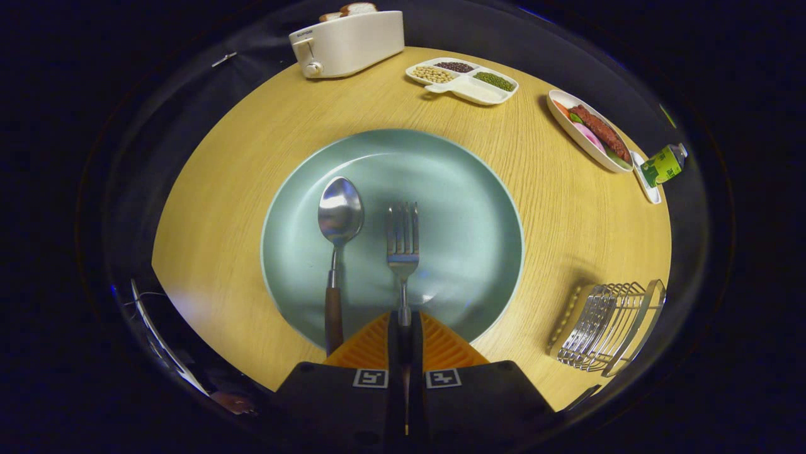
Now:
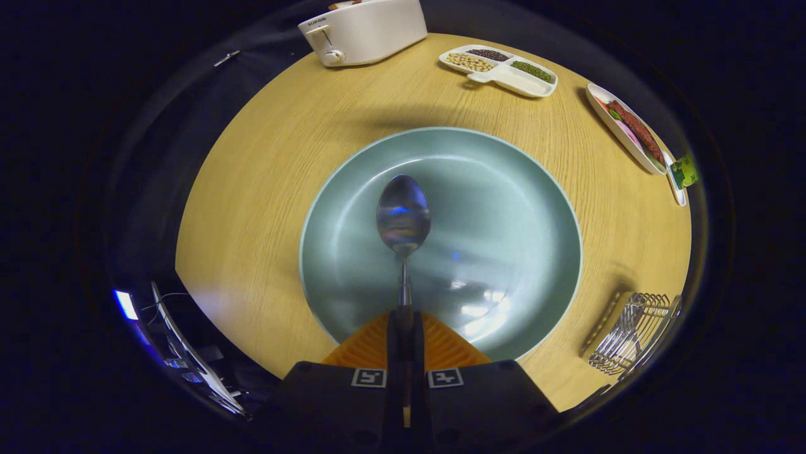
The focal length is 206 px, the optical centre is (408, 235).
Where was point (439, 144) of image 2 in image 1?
[388, 147]
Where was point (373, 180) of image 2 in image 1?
[328, 179]
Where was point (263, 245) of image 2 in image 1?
[231, 239]
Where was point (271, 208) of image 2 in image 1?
[241, 205]
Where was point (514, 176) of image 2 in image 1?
[456, 175]
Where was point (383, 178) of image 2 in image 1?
[337, 178]
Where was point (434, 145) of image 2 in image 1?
[383, 149]
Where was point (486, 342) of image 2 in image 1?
hidden
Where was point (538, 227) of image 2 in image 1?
[479, 221]
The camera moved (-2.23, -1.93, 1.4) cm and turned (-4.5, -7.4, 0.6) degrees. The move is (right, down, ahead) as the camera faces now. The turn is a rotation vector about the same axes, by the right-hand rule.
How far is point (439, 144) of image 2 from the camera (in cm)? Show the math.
Same point in image 1: (388, 147)
Lens distortion: too large to triangulate
Depth by eye ≈ 14.7 cm
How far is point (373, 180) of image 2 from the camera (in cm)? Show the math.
Same point in image 1: (328, 179)
Lens distortion: too large to triangulate
Depth by eye ≈ 15.5 cm
